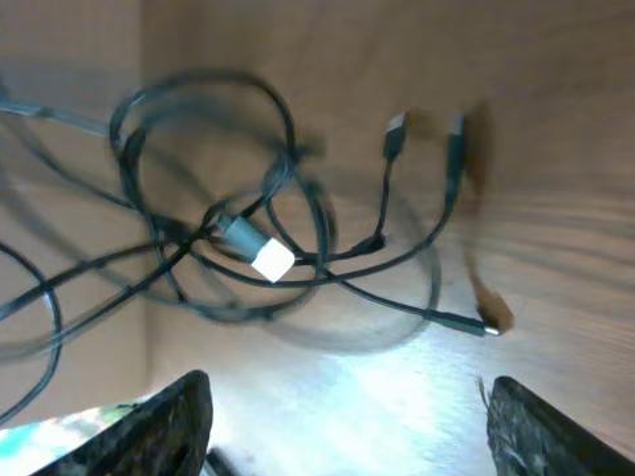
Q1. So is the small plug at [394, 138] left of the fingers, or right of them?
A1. right

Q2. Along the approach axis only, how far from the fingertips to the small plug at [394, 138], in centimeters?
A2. 21.5

